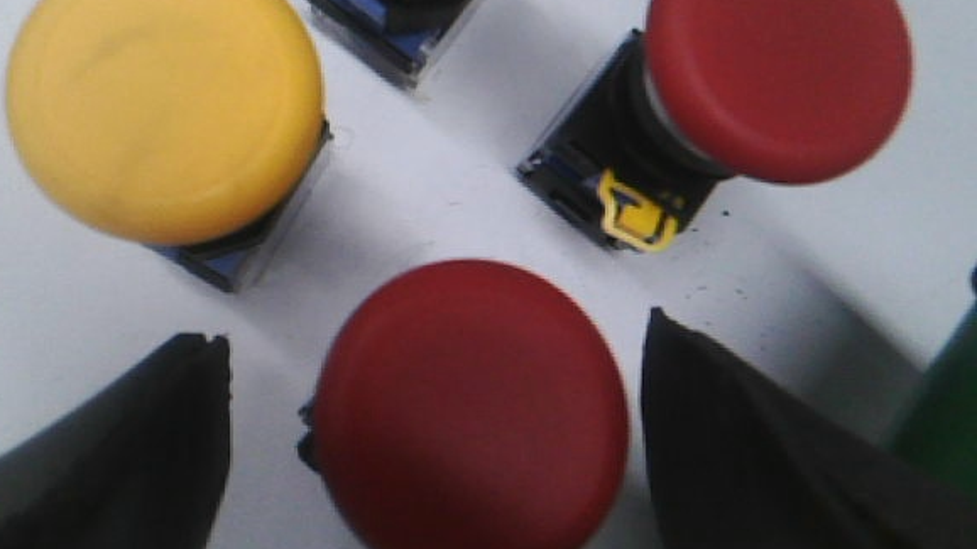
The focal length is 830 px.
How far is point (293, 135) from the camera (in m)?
0.104
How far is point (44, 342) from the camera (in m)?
0.163
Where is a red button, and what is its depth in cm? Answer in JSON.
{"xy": [472, 413], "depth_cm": 9.8}
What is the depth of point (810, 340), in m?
0.186
